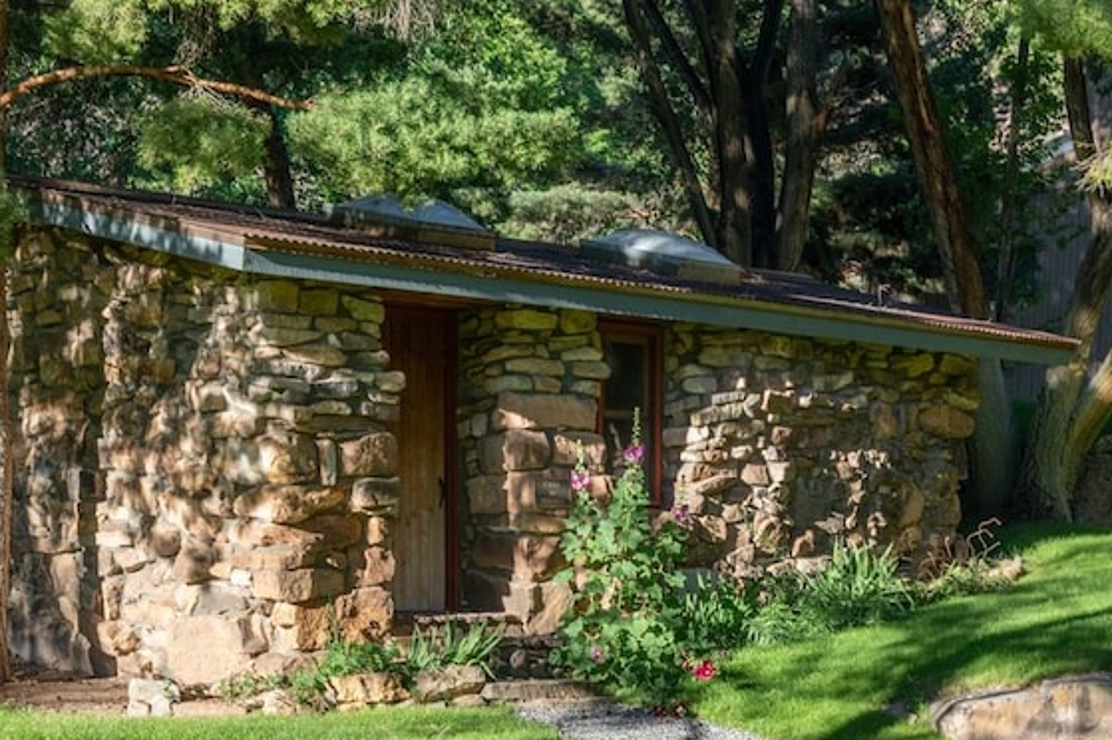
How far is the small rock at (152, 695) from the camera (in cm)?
1114.8
